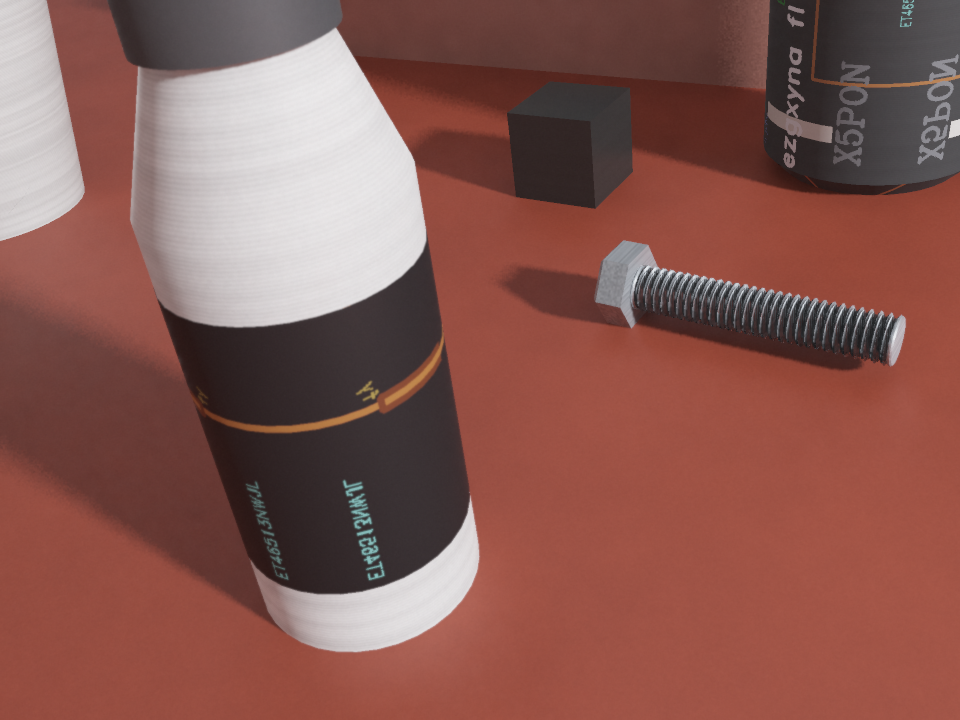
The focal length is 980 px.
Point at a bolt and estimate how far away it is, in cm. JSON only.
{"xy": [740, 308], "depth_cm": 23.2}
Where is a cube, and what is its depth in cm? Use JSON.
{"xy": [571, 143], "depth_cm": 30.2}
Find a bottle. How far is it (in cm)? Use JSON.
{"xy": [302, 312], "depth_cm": 13.7}
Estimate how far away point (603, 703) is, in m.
0.161
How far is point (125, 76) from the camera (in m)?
0.496
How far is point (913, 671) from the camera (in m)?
0.159
